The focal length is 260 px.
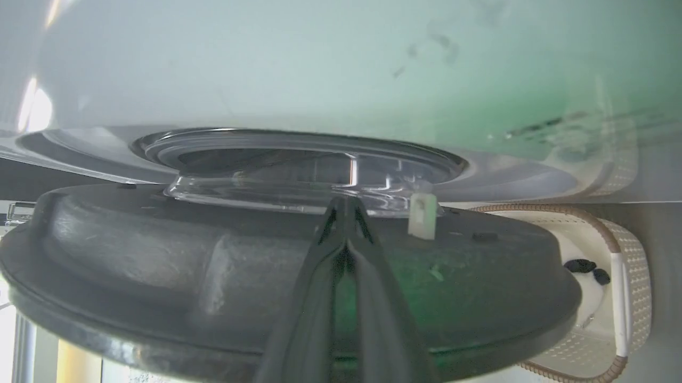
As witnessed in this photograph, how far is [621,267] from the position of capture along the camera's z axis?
0.277 metres

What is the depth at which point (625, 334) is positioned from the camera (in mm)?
263

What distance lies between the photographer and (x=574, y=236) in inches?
15.00

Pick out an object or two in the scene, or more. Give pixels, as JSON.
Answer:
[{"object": "door", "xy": [134, 277]}]

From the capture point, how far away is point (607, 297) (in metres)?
0.361

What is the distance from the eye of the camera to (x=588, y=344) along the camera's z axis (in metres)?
0.358

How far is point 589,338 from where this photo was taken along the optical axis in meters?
0.366

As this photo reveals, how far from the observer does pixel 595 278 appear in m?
0.362
